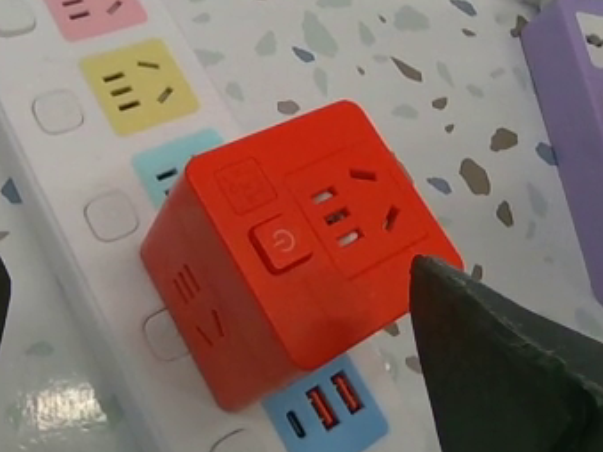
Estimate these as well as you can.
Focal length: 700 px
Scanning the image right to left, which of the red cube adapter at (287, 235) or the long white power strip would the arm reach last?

the long white power strip

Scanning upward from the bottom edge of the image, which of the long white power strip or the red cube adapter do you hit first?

the red cube adapter

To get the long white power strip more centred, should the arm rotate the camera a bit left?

yes

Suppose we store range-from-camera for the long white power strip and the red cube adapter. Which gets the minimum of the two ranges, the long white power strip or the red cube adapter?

the red cube adapter

